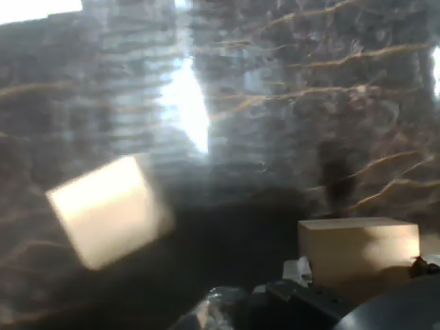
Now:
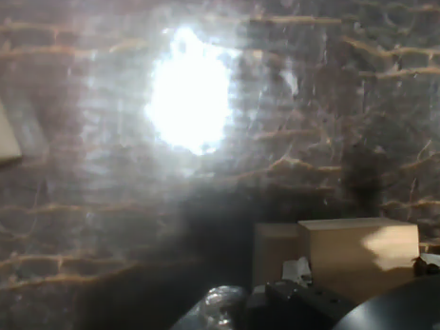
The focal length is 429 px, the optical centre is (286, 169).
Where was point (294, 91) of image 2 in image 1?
[394, 119]
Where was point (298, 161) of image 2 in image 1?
[406, 180]
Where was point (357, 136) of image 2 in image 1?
out of view
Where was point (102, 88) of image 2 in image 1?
[232, 146]
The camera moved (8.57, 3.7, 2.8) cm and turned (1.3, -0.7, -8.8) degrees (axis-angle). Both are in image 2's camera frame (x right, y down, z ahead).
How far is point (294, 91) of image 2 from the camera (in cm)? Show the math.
Same point in image 1: (394, 119)
Lens distortion: small
Corrected for the turn = (394, 119) rotated by (-1.3, 0.7, 8.8) degrees = (405, 146)
Disparity in x = 405 - 294 = 111 px
Pixels from centre = 405 - 286 = 119 px
Depth = (focal length * move right - pixels from centre * move ahead) / disparity = (429 * 8.57 - 119 * 2.8) / 111 = (3676.53 - 333.2) / 111 = 3343.33 / 111 = 30.1 cm
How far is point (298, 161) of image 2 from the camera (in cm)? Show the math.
Same point in image 1: (406, 180)
Lens distortion: small
Corrected for the turn = (406, 180) rotated by (-1.3, 0.7, 8.8) degrees = (408, 208)
Disparity in x = 408 - 298 = 110 px
Pixels from centre = 408 - 286 = 122 px
Depth = (focal length * move right - pixels from centre * move ahead) / disparity = (429 * 8.57 - 122 * 2.8) / 110 = (3676.53 - 341.6) / 110 = 3334.93 / 110 = 30.3 cm
